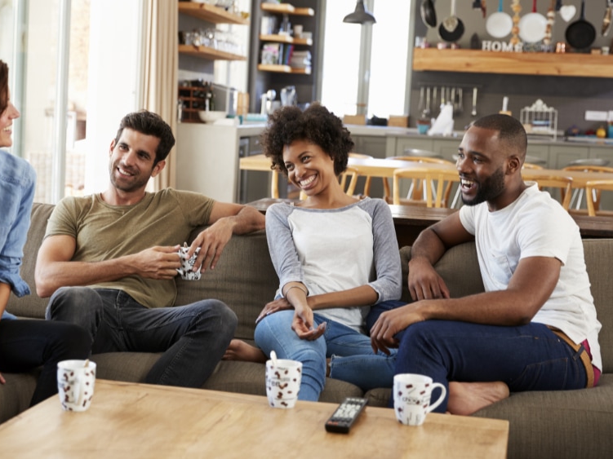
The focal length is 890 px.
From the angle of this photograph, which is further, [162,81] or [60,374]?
[162,81]

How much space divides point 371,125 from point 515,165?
276 inches

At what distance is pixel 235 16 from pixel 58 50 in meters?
2.12

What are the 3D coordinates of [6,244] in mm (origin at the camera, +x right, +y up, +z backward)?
(-772, -38, -2265)

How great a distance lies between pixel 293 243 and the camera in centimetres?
259

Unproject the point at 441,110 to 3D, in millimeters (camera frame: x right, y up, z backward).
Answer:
(1261, 1110, -8371)

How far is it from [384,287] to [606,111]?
24.8ft

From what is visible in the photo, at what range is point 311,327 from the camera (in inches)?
92.4

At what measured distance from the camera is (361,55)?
9814 mm

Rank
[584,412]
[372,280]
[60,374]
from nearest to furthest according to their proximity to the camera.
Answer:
[60,374] → [584,412] → [372,280]

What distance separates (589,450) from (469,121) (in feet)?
25.3

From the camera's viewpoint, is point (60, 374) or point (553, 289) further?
point (553, 289)

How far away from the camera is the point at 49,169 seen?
5.58 m

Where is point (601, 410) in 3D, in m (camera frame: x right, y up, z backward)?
(0.71, -0.43, -2.17)

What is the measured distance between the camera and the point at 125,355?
2.41 m

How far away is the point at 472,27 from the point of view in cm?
936

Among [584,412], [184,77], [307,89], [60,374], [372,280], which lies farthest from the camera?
[307,89]

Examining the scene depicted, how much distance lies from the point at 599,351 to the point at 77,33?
204 inches

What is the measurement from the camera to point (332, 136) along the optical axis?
272 centimetres

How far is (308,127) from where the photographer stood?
268cm

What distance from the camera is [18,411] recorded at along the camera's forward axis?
212 centimetres

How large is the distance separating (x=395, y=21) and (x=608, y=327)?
7596mm
